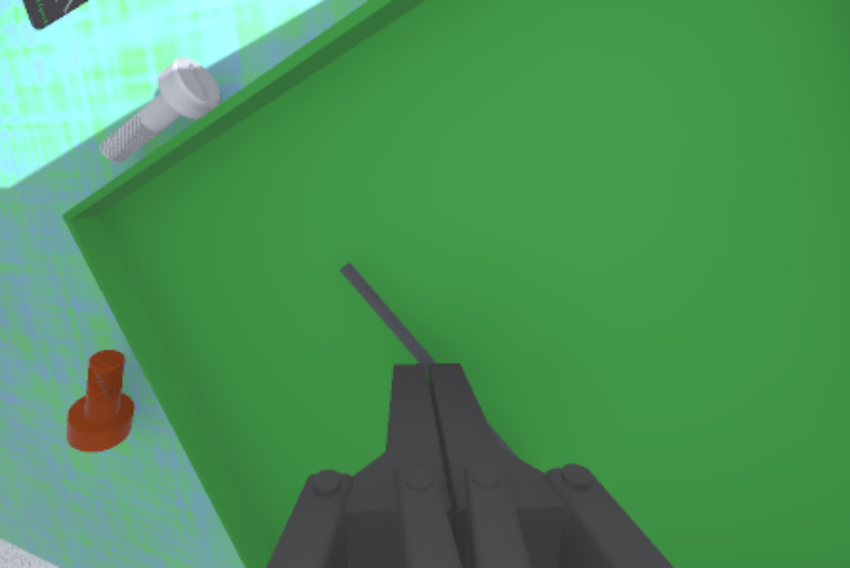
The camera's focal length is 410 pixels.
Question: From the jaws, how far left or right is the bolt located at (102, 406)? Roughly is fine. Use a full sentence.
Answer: In the left-right direction, the bolt located at (102, 406) is displaced from the claw by 12 centimeters to the left.

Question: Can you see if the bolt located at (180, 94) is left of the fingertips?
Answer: Yes.

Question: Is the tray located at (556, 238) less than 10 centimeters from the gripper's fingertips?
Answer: Yes.

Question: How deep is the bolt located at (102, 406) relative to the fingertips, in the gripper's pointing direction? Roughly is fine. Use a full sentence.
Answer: Along the tool axis, the bolt located at (102, 406) sits beyond the tool tip by 5 centimeters.

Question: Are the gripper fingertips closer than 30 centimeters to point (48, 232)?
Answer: Yes.

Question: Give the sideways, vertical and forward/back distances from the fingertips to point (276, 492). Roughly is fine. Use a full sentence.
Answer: Getting the fingertips onto point (276, 492) requires moving 5 centimeters to the left, 7 centimeters down and 3 centimeters forward.

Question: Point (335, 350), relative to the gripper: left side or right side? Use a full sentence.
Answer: Measured against the claw, point (335, 350) lies left.

